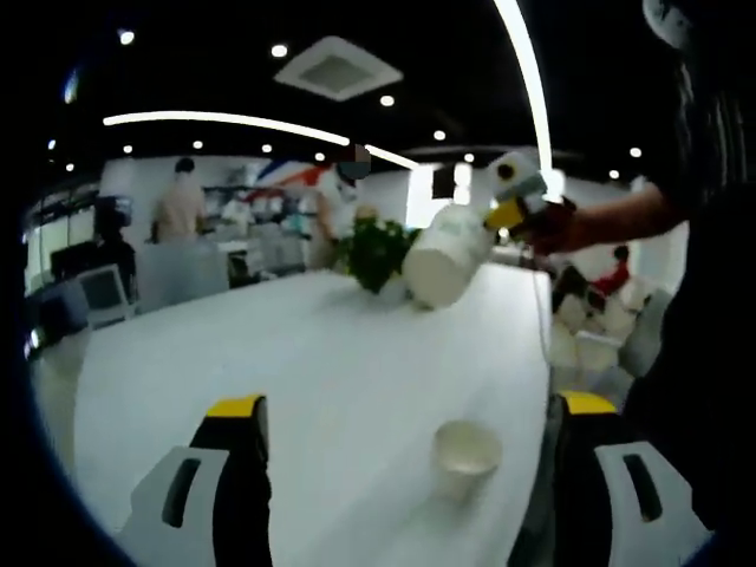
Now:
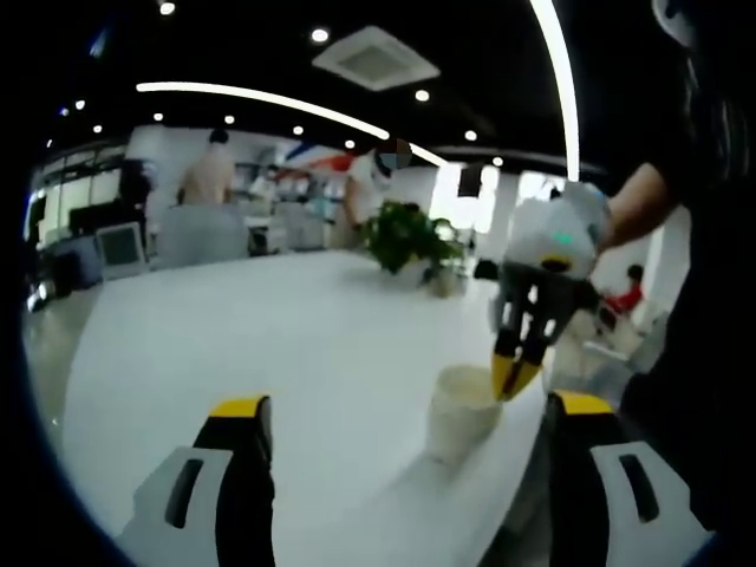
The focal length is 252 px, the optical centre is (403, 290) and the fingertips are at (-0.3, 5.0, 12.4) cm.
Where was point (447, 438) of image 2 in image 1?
[452, 478]
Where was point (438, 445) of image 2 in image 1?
[443, 485]
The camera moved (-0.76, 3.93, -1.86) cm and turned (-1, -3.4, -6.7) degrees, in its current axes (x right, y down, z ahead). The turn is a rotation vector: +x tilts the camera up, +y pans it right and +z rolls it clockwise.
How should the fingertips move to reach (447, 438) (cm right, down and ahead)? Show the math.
Same point in image 1: (452, 478)
Lens distortion: too large to triangulate
Depth by eye: about 21.6 cm
Right of the camera: about 4.3 cm
Down from the camera: about 14.7 cm
From the fingertips = (right, down, depth) - fingertips = (4.3, 14.7, 21.6) - (-0.3, 5.0, 12.4) = (4.6, 9.7, 9.2) cm
Is that point where the fingertips would close? no
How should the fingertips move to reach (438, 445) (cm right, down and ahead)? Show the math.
Same point in image 1: (443, 485)
Lens distortion: too large to triangulate
Depth by eye: about 23.0 cm
Right of the camera: about 3.7 cm
Down from the camera: about 16.6 cm
From the fingertips = (right, down, depth) - fingertips = (3.7, 16.6, 23.0) - (-0.3, 5.0, 12.4) = (4.0, 11.6, 10.6) cm
Is that point where the fingertips would close? no
